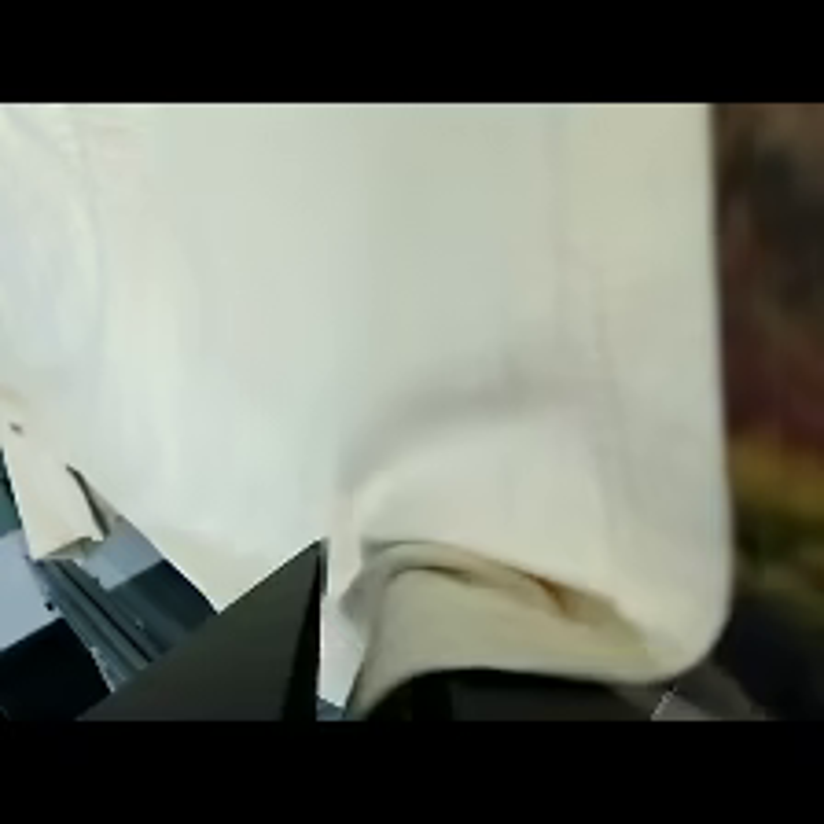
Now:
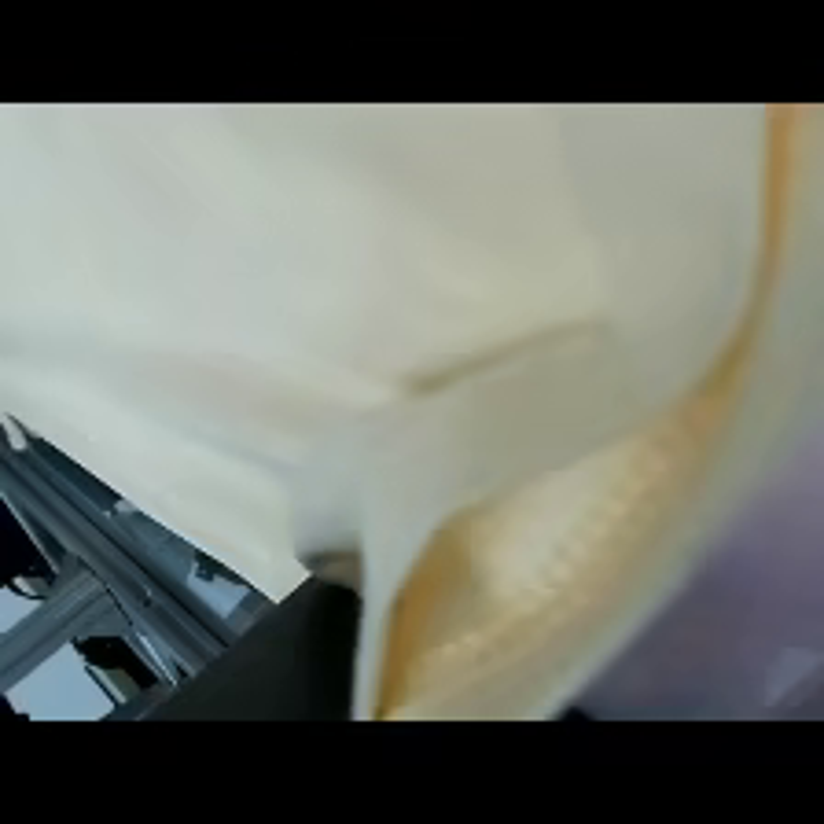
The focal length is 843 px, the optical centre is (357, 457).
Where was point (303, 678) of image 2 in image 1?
on the gripper
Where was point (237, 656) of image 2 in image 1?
on the gripper
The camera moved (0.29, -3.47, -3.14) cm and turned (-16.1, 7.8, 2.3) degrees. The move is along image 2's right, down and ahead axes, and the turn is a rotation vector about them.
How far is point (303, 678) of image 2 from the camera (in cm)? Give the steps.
Same point in image 1: it moves with the camera, so can't triangulate
Estimated depth ≈ 13.4 cm
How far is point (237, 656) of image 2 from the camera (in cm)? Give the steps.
Same point in image 1: it moves with the camera, so can't triangulate
Estimated depth ≈ 14.0 cm
